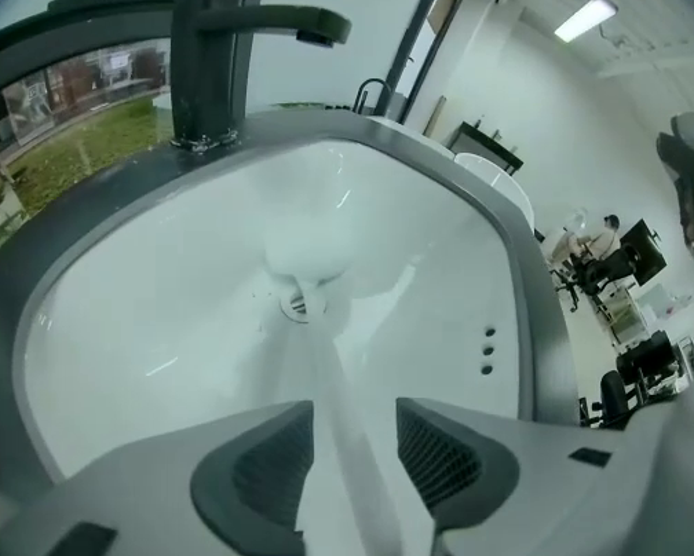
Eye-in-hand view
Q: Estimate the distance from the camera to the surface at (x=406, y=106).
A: 2.67 meters
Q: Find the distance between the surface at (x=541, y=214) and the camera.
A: 3.15 meters
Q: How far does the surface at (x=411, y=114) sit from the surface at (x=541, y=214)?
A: 3.15 meters
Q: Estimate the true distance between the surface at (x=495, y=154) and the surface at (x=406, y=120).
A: 1.71 meters
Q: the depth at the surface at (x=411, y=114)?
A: 2.76 meters
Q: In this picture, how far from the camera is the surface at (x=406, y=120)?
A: 2.84 meters
